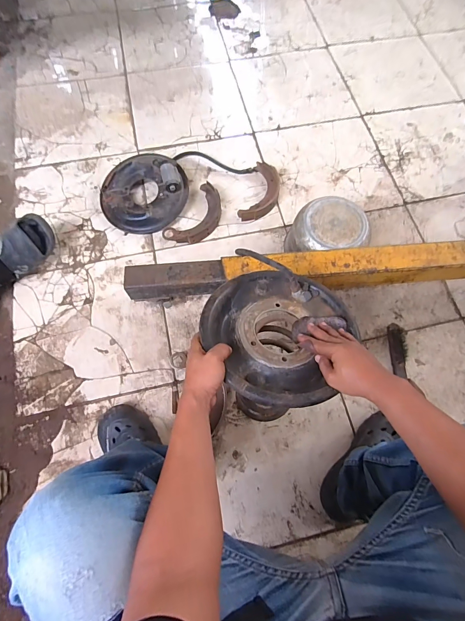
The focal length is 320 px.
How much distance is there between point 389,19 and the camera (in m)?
1.371

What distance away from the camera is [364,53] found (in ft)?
4.211

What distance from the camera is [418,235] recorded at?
991mm

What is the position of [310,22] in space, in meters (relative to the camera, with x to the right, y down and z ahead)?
(0.322, -1.168, 1.386)

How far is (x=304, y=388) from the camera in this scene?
50.8 centimetres

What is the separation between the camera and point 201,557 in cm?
30.2

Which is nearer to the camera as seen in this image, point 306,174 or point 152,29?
point 306,174

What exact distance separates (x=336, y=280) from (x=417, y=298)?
1.008 ft

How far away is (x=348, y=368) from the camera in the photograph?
0.450m

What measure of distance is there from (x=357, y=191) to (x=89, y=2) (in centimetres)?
139.1

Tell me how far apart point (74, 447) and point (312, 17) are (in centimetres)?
179.7

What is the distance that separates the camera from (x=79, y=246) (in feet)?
3.248

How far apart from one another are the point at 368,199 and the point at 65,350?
1007 mm

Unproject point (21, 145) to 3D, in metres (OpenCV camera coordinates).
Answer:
(-0.703, -0.546, 1.137)

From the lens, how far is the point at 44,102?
3.998 feet

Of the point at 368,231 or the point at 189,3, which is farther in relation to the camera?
the point at 189,3

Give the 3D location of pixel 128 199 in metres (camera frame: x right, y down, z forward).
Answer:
(-0.320, -0.339, 1.032)

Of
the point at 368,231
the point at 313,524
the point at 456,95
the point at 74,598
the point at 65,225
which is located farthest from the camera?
the point at 456,95

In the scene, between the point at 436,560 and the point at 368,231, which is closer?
the point at 436,560

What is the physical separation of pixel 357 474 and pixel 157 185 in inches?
37.69

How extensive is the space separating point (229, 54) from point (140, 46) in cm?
34.7

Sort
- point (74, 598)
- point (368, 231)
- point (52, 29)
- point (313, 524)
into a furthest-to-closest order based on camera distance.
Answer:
point (52, 29) → point (368, 231) → point (313, 524) → point (74, 598)

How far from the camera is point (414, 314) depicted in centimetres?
89.2
